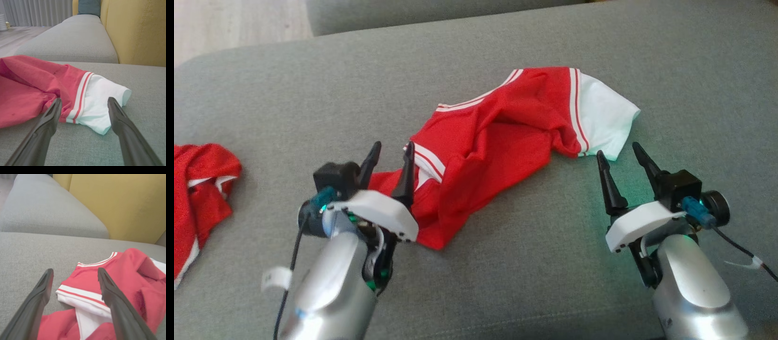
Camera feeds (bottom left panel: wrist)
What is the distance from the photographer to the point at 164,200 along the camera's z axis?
545 millimetres

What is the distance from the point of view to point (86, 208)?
0.83 metres

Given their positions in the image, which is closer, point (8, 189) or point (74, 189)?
point (74, 189)

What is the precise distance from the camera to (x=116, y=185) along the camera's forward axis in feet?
2.19

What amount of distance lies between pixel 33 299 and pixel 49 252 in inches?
7.90

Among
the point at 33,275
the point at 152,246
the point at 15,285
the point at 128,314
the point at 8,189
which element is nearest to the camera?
the point at 128,314

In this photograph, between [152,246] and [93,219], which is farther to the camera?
[93,219]

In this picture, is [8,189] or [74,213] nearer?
[74,213]

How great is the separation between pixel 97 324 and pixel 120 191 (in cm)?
69.1

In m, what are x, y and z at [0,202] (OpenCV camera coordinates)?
(-1.049, -0.704, 1.367)

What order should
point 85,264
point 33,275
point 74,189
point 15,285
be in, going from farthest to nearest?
point 74,189 → point 85,264 → point 33,275 → point 15,285

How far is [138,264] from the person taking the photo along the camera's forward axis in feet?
0.62

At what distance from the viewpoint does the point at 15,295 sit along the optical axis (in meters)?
0.16

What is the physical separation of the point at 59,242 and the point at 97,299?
0.21m

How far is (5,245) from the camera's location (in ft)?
0.79

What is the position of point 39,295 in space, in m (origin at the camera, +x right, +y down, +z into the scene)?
(-0.030, 0.027, 0.074)

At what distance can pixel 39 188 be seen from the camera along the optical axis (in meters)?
0.84

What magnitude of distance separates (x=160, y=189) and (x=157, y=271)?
1.552 ft

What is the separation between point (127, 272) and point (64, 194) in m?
0.95

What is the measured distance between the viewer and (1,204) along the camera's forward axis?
1316 mm

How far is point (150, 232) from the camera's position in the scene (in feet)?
2.14

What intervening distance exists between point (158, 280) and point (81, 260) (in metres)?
0.17

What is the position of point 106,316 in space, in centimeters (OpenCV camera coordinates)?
(2.7, 7.0, 13.2)
